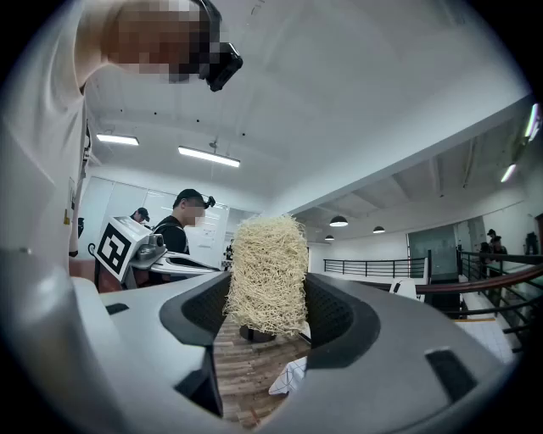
<question>what is distance of the point at 300,183 to the camera</question>
<answer>approx. 2.36m</answer>
<question>What distance is the point at 226,201 from the camera at?</question>
<answer>approx. 3.24m</answer>
<question>Quick one: depth of the point at 233,208?</question>
<answer>approx. 3.28m</answer>
<question>Let me know the depth of the point at 321,228.</question>
<answer>approx. 6.80m</answer>
